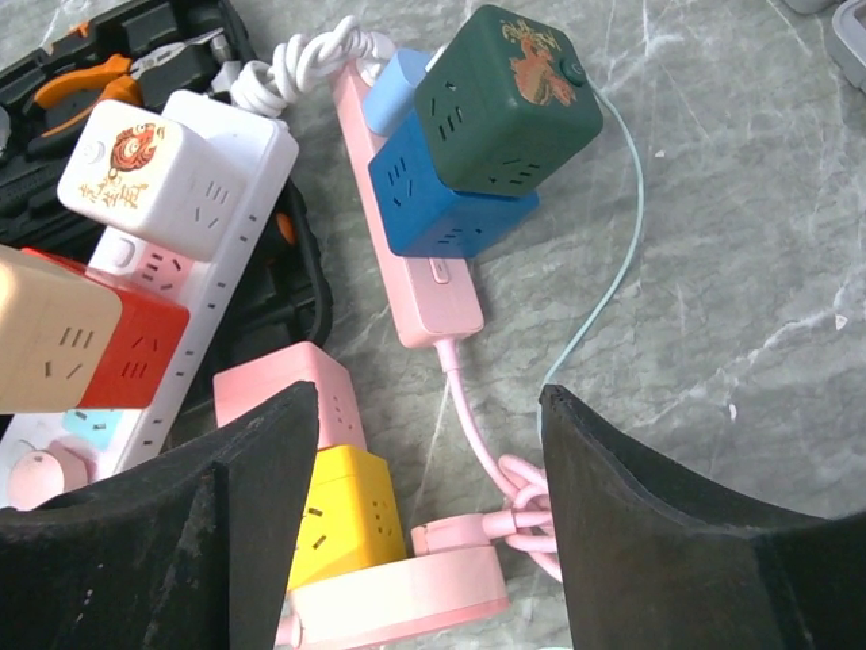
The camera sees the white power strip at a depth of 313 millimetres.
Measured left/right from the fingertips, the white power strip sits 171 millimetres to the left.
